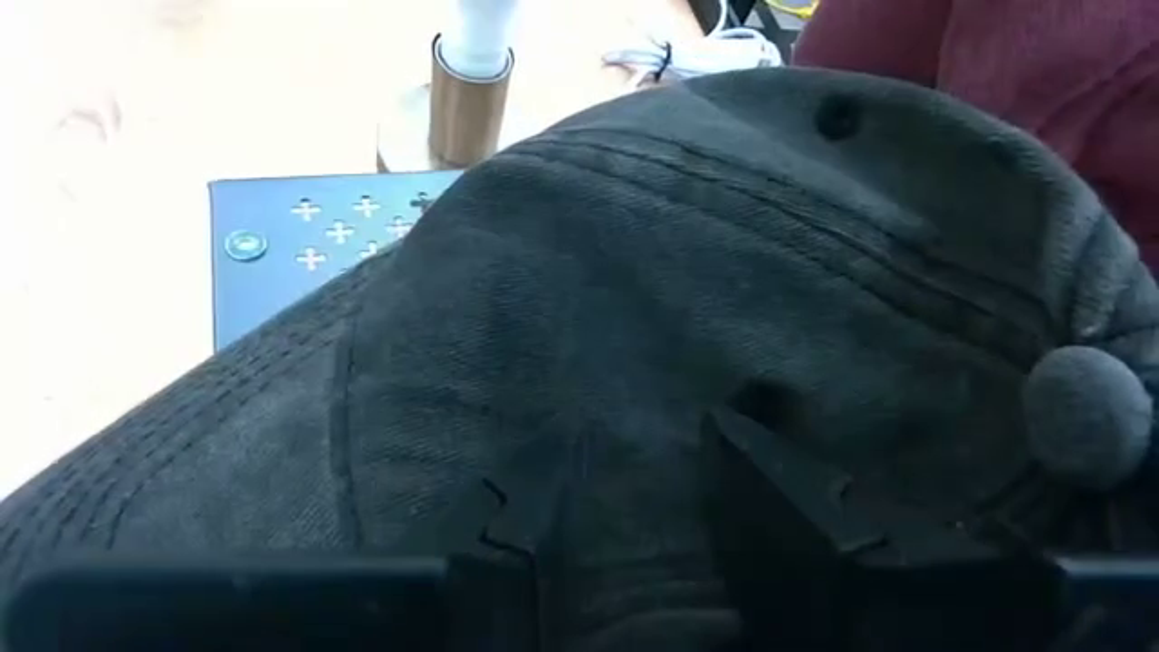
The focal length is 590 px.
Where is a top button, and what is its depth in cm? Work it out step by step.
Pixel: (1085, 408)
Edge pixels: (1058, 473), (1114, 359)
Apparent span = √((1114 − 1058)² + (473 − 359)²) = 127 px
True span ≈ 1.7 cm
Depth = focal length × true span ÷ apparent span = 590 × 1.7 ÷ 127 = 7.9 cm
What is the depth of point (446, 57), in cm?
28.3
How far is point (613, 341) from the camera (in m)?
0.105
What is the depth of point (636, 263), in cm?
10.7
